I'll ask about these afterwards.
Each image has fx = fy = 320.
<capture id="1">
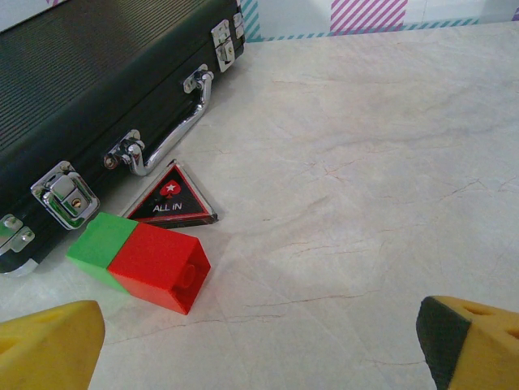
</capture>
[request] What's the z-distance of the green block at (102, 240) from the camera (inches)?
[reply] Approx. 6.9 inches
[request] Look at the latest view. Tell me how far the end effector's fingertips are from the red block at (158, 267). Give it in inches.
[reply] Approx. 3.3 inches
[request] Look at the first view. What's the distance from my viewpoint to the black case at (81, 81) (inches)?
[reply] Approx. 8.5 inches
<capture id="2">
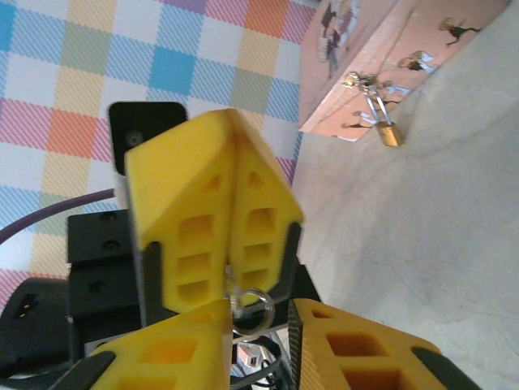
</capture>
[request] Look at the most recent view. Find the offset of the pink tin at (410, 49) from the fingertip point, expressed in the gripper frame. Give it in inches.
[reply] Right 5.6 inches; up 2.5 inches; forward 10.3 inches
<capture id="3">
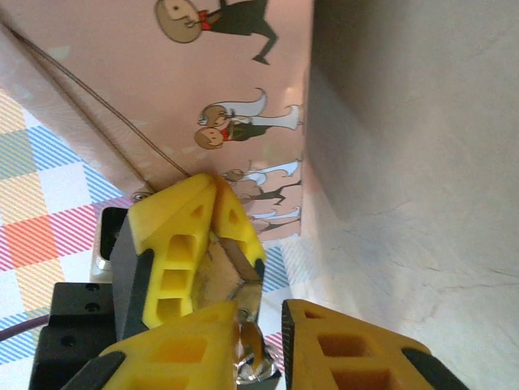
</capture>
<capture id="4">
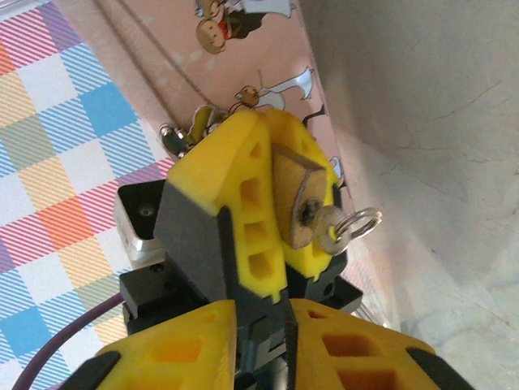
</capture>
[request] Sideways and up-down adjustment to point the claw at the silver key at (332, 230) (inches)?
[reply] Right 1.0 inches; up 0.5 inches
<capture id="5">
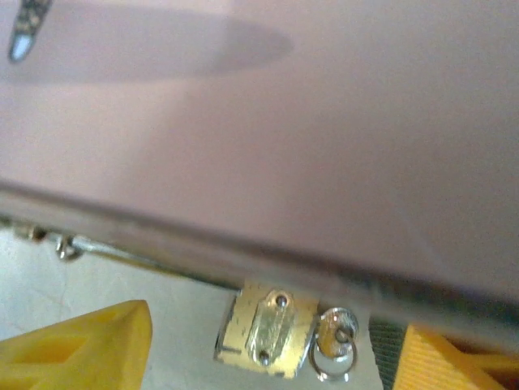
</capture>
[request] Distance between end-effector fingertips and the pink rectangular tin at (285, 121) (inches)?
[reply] Approx. 2.8 inches
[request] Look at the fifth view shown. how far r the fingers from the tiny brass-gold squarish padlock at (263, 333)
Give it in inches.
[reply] Approx. 0.8 inches
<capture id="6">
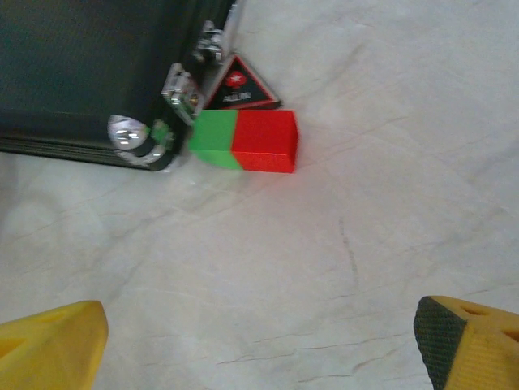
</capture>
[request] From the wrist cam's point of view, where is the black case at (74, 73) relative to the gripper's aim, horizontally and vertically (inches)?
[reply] Left 4.8 inches; up 2.1 inches
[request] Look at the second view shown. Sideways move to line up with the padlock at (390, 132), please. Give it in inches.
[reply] Right 5.7 inches
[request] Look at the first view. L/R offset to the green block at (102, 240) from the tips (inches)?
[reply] Left 3.4 inches
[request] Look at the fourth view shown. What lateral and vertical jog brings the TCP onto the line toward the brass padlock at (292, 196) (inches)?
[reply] Right 0.4 inches; up 1.1 inches
